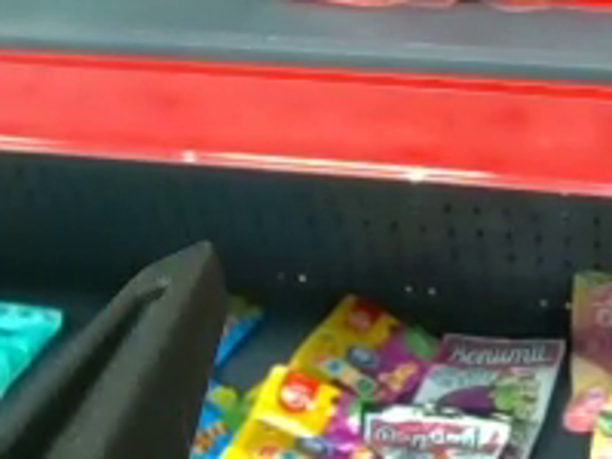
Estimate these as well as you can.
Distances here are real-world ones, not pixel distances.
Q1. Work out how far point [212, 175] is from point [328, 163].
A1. A string stretched from point [212, 175] to point [328, 163] would measure 49.0 cm.

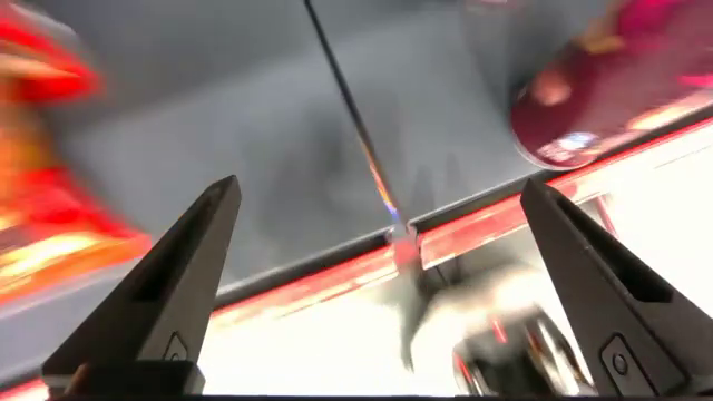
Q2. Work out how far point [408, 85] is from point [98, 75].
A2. A string stretched from point [408, 85] to point [98, 75] would measure 22.6 cm.

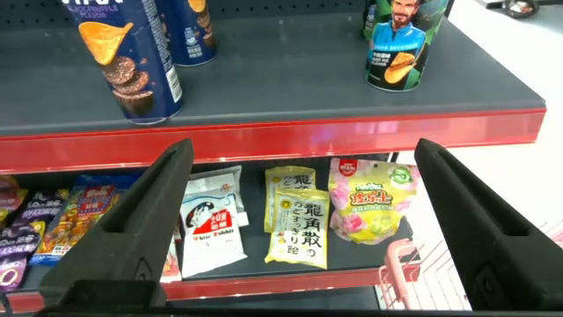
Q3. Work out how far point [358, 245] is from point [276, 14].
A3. A string stretched from point [358, 245] to point [276, 14] would measure 51.2 cm.

